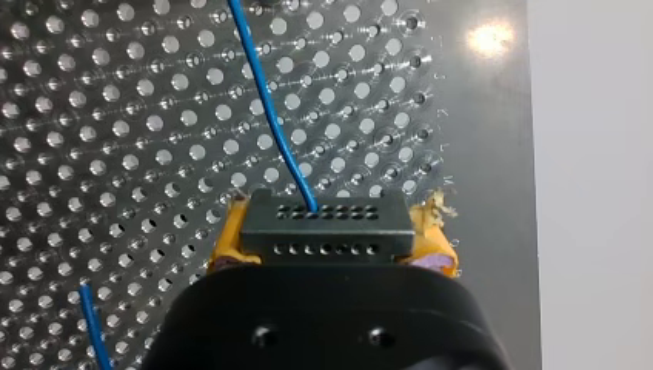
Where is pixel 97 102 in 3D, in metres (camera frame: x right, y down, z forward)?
(-0.130, -0.050, 0.265)

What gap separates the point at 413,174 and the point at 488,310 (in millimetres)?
104

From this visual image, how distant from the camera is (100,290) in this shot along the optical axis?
299mm

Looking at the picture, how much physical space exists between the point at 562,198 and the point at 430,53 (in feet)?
0.406

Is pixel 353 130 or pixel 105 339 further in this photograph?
pixel 105 339

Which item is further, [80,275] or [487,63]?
[80,275]

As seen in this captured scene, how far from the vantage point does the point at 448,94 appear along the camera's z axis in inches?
10.25

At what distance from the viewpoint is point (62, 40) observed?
0.842 ft

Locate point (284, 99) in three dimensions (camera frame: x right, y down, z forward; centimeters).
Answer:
(-2.3, -5.2, 26.3)

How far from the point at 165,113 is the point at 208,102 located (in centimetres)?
2.6

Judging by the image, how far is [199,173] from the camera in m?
0.275

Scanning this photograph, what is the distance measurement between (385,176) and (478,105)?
0.215 ft

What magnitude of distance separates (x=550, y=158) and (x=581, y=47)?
65 mm

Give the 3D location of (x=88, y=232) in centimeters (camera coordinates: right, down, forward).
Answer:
(-14.8, 2.6, 29.0)

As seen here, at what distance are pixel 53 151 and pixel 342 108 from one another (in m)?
0.173

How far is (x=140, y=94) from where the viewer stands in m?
0.264

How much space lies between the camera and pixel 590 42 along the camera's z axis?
10.28 inches

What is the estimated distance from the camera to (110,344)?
309 mm

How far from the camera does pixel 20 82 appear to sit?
0.863 feet

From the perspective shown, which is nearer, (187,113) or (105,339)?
(187,113)

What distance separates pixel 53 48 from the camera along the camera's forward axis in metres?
0.258
